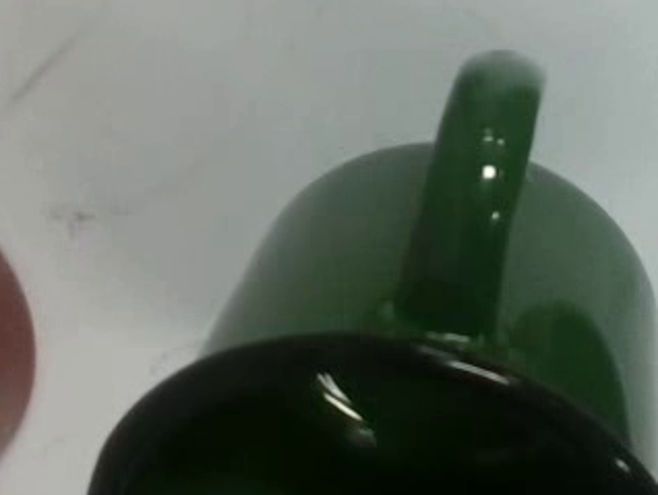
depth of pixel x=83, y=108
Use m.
It's roughly 0.342 meters from the lens.
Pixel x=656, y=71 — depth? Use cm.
Estimated at 31.4 centimeters.
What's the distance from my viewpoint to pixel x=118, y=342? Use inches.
Approximately 13.6 inches.
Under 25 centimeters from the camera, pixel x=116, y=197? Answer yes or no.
No
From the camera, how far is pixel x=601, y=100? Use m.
Approximately 0.317 meters.
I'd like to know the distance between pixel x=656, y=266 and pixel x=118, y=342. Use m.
It's about 0.145 meters.
